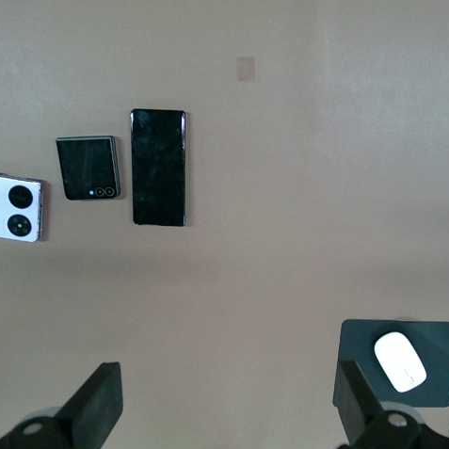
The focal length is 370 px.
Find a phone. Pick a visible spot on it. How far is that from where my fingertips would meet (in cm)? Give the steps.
Where the fingertips would meet: pixel (231, 367), depth ≈ 16.4 cm
Phone: pixel (155, 129), depth ≈ 48.5 cm
Forward = object depth - fingertip depth = 48.5 - 16.4 = 32.1 cm
Right of the fingertips ≈ -12.1 cm
Down from the fingertips ≈ -19.6 cm
Straight-line distance = sqrt(forward^2 + right^2 + down^2) = sqrt(32.1^2 + (-12.1)^2 + (-19.6)^2) = 39.5 cm
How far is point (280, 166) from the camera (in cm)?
50.9
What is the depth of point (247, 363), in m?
0.581
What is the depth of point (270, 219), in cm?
52.7
